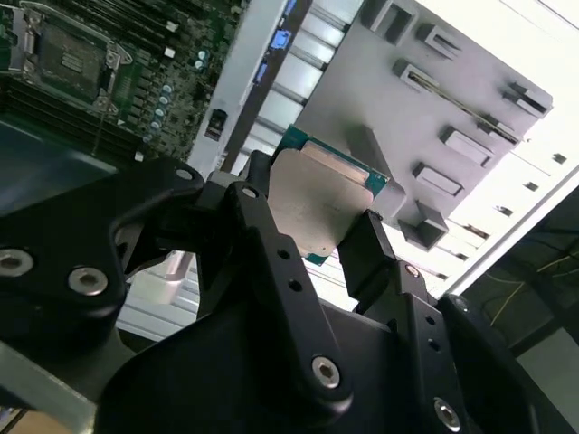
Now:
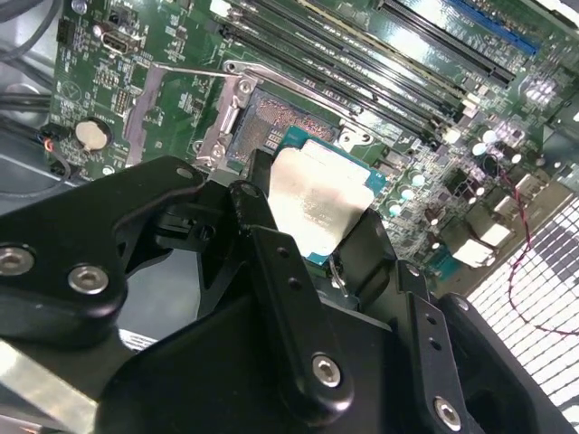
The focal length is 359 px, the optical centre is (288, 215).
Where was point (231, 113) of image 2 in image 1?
[28, 37]
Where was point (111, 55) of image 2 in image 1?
out of view
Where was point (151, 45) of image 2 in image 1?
out of view
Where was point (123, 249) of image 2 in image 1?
on the gripper
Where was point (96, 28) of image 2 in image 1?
out of view
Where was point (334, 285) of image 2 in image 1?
hidden
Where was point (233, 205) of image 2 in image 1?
on the gripper
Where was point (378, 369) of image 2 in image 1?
on the gripper
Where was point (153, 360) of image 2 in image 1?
on the gripper
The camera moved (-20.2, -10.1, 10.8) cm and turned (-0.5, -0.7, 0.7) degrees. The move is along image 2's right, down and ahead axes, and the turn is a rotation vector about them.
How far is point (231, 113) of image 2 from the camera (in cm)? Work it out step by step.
In image 1: (28, 37)
Lens distortion: small
Without the rotation = (28, 37) rotated by (0.5, 0.7, -0.7) degrees = (31, 38)
Shift in x = 31 - 231 = -200 px
Pixels from centre = 31 - 288 = -257 px
Depth = (focal length × move right - pixels from centre × move ahead) / shift = (359 × (-20.2) - (-257) × 10.8) / (-200) = (-7251.8 - (-2775.6)) / (-200) = -4476.2 / (-200) = 22.4 cm
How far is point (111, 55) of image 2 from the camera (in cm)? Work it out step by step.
In image 1: out of view, so can't triangulate
Estimated depth ≈ 21.0 cm
